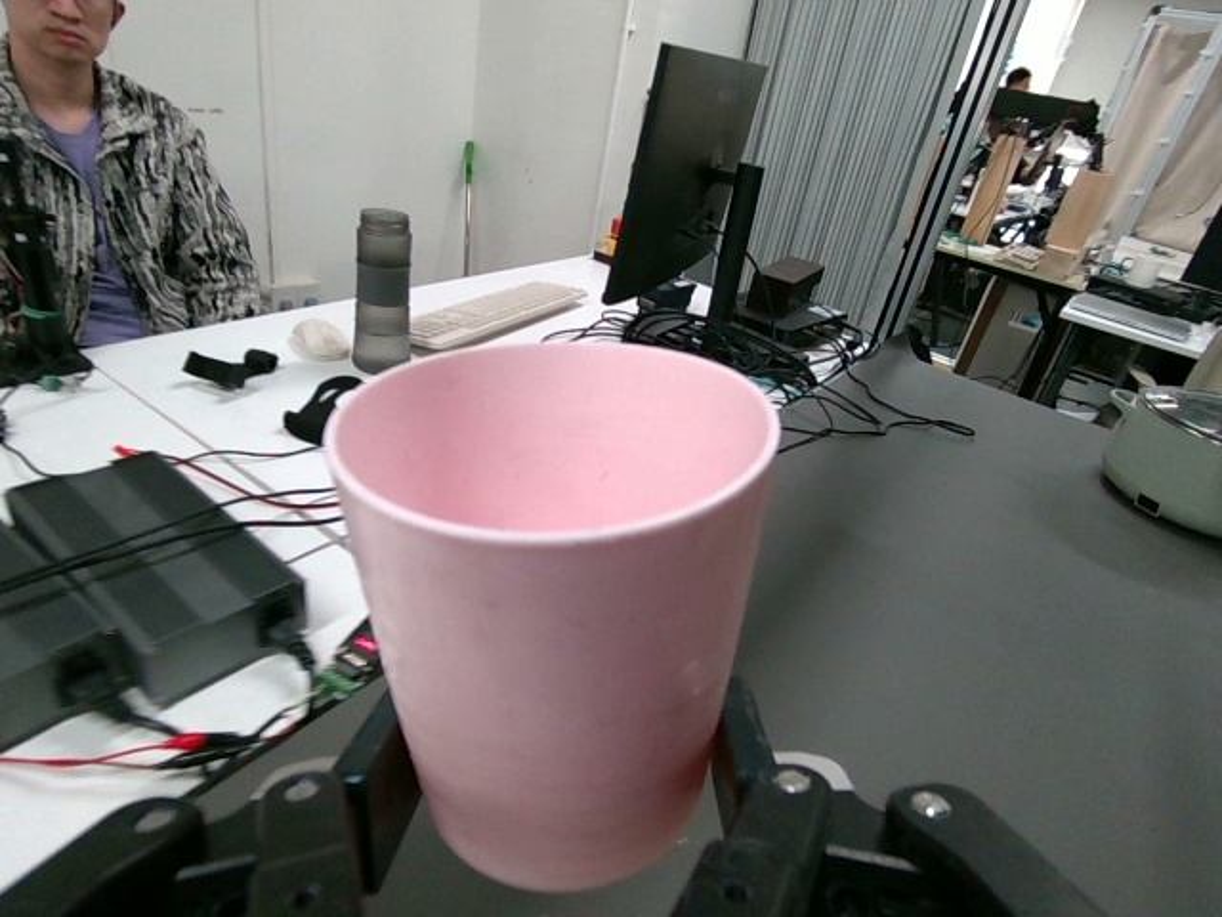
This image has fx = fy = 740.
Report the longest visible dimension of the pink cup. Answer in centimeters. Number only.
10.1

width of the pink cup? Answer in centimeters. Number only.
5.9

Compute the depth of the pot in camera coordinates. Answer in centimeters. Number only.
99.9

